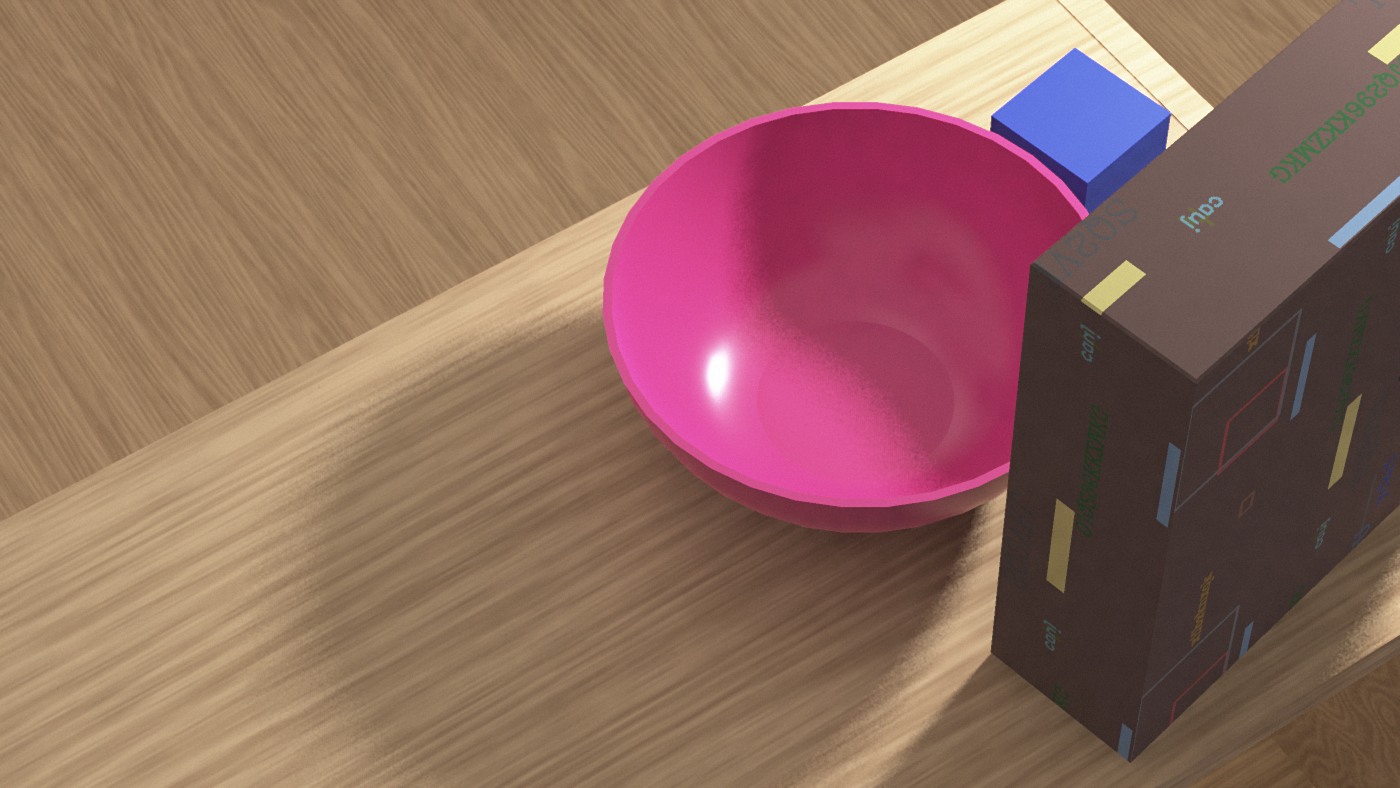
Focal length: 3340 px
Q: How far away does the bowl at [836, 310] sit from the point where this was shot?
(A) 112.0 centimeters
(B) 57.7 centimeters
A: (A)
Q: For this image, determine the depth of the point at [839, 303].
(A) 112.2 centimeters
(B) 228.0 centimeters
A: (A)
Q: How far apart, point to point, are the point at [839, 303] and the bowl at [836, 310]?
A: 0.3 centimeters.
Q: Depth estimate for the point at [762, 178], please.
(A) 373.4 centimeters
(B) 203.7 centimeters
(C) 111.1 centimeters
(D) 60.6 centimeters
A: (C)
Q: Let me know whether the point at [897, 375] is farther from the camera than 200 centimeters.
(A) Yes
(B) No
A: (B)
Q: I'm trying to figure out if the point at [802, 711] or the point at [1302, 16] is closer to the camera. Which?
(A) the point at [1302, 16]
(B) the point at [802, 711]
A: (B)
